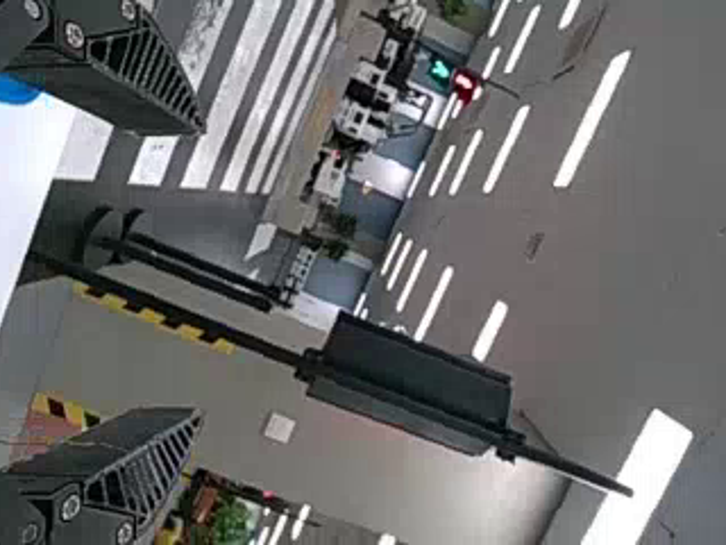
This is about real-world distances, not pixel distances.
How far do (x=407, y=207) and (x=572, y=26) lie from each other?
6.34m

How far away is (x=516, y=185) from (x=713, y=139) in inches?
113.63

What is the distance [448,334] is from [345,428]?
3416 millimetres

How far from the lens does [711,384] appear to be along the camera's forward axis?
6.390 ft

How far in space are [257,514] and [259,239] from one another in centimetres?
546.1

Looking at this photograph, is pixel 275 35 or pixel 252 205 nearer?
pixel 275 35

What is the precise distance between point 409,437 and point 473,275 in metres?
3.43

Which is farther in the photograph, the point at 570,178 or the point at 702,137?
the point at 570,178

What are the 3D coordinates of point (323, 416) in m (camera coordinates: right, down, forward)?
(-0.191, 0.705, 2.414)

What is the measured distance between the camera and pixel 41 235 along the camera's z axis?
1.92m

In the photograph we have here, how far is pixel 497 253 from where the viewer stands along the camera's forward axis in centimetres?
513.0

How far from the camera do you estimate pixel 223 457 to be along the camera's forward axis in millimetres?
2442

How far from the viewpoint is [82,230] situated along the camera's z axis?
86.69 inches

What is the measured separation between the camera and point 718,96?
2.65 meters

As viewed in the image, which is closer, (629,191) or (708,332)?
(708,332)

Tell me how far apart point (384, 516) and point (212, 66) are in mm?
2617

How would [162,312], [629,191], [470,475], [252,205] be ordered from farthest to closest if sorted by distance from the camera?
[252,205] → [629,191] → [470,475] → [162,312]

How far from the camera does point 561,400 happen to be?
9.687 feet

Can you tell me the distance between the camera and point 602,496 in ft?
7.36

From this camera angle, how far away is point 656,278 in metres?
2.55

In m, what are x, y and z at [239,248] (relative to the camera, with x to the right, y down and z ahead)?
(-1.426, -0.278, 5.756)

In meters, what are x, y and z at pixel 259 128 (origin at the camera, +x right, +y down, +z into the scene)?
(-0.923, -1.298, 4.442)

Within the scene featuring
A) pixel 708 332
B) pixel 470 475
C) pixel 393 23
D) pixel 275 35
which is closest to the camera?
pixel 708 332
